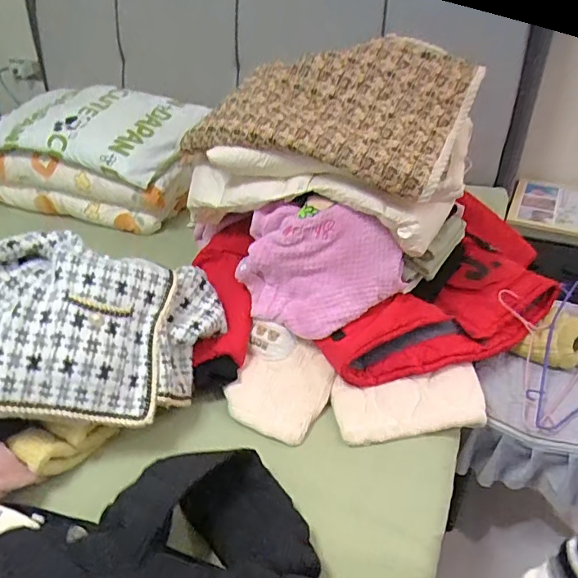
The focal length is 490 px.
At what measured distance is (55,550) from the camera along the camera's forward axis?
1.940 ft

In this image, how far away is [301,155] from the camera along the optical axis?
843mm

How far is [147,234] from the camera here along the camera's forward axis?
1.40 meters

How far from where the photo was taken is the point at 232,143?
922mm

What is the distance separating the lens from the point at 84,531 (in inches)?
24.27

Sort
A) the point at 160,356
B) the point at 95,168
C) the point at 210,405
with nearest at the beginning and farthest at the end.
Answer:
the point at 160,356, the point at 210,405, the point at 95,168

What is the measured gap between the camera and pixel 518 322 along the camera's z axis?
0.98m

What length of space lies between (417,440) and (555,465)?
0.914ft

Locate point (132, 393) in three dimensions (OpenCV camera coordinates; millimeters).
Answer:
(-254, 169, 799)

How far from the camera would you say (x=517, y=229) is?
1.39 m

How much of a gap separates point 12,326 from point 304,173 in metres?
0.53

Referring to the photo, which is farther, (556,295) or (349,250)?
(556,295)

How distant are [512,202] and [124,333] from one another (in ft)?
4.08

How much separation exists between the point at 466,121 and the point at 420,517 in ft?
2.37

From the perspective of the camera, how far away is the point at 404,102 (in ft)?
2.87

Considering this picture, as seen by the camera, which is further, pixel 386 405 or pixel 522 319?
pixel 522 319

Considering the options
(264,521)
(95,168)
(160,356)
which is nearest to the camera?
(264,521)

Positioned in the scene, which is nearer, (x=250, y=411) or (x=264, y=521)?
(x=264, y=521)

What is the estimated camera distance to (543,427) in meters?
0.87

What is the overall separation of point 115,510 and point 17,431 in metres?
0.26

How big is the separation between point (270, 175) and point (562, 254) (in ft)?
3.04

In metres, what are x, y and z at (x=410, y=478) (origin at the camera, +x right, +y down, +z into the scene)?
(0.192, 0.299, 0.780)

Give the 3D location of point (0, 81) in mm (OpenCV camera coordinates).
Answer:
(-1284, -923, 2196)
